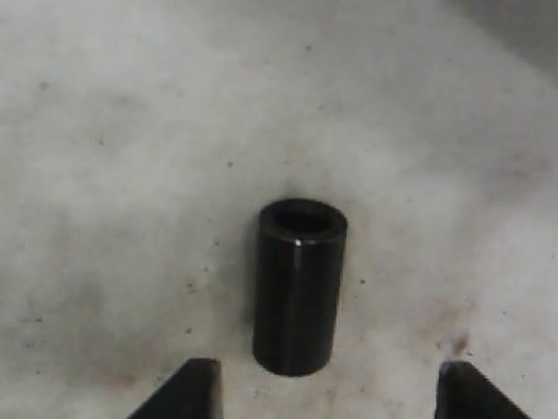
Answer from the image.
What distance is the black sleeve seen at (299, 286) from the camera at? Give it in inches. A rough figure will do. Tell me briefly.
The black sleeve seen at (299, 286) has a depth from the camera of 5 in.
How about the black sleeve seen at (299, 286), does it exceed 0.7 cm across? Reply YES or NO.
YES
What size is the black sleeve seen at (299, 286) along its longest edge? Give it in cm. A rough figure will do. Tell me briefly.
The real-world length of the black sleeve seen at (299, 286) comes to approximately 4 cm.
